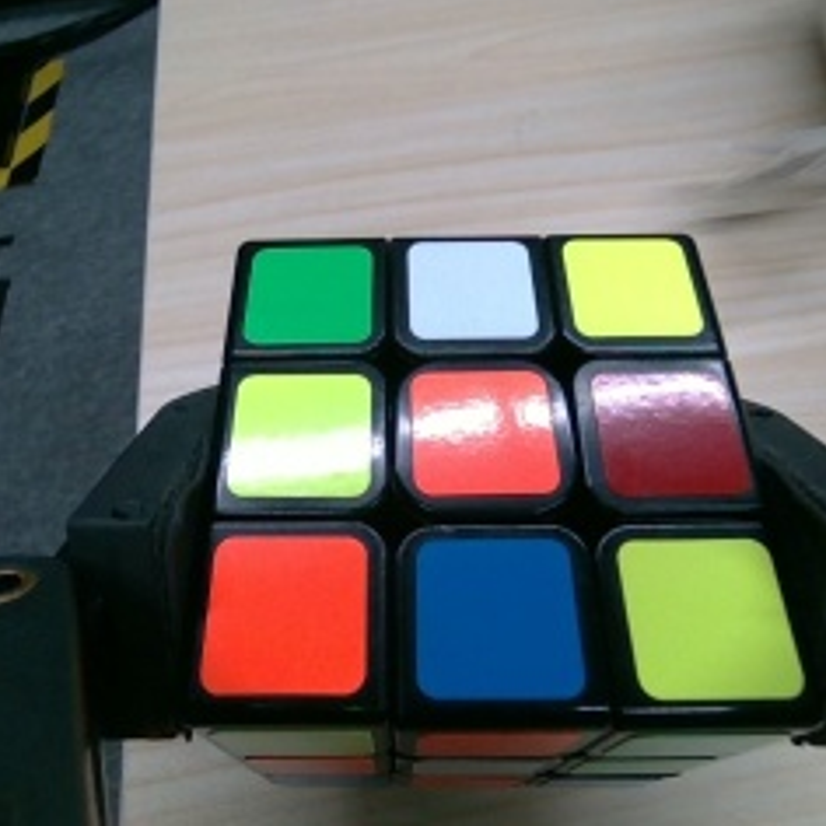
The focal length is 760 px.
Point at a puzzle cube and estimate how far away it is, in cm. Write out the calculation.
Pixel: (481, 474)
Endpoints: (215, 515), (758, 507)
Apparent span = √((758 − 215)² + (515 − 507)²) = 543 px
Physical span ≈ 5.3 cm
Distance from the camera = focal length × physical span ÷ apparent span = 760 × 5.3 ÷ 543 = 7.4 cm
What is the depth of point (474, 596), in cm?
6.8
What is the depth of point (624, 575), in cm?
6.9
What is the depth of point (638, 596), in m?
0.067
